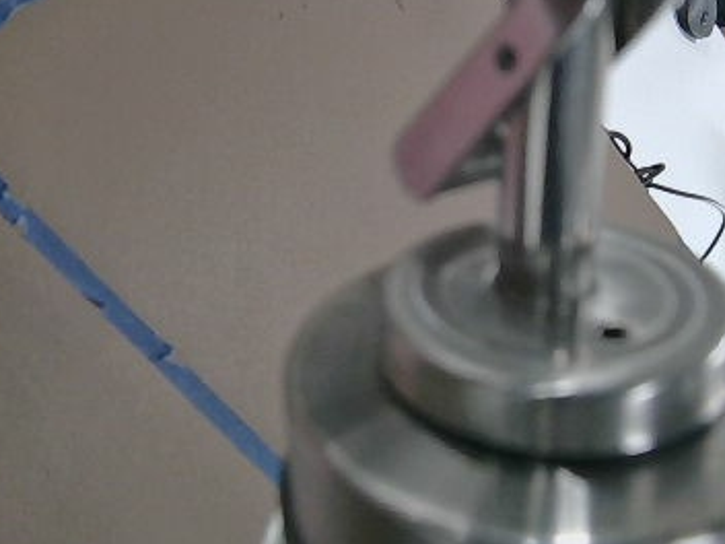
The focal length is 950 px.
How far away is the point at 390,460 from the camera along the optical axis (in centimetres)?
15.8

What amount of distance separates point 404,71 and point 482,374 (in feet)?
1.301

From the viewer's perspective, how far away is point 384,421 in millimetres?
163

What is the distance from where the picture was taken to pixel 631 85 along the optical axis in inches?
39.57

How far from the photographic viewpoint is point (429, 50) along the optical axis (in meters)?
0.557

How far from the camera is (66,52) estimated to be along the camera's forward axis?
372 millimetres

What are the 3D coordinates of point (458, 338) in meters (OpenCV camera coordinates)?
(0.016, 0.011, 0.163)

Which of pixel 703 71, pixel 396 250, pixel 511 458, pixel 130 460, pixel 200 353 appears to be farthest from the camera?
pixel 703 71

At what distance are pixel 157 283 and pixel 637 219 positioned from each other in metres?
0.419

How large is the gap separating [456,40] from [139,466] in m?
0.349

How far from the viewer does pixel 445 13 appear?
1.918 feet

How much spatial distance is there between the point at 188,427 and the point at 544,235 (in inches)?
8.61

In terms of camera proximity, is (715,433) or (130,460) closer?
(715,433)

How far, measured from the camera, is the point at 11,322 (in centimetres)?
32.1

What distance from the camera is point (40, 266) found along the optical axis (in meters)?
0.335

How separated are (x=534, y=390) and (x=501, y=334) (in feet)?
0.049

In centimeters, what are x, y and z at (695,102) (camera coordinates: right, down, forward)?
(40.6, -20.7, 112.9)

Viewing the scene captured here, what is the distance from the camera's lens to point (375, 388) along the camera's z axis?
17.0 cm

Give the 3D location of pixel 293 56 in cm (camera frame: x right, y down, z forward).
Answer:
(-3.4, -10.6, 46.6)

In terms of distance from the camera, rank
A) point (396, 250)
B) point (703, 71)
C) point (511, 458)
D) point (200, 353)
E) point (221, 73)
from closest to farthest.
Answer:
point (511, 458), point (200, 353), point (221, 73), point (396, 250), point (703, 71)

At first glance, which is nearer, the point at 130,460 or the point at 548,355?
the point at 548,355

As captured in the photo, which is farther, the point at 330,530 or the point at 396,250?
the point at 396,250

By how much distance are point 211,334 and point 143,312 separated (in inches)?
1.19
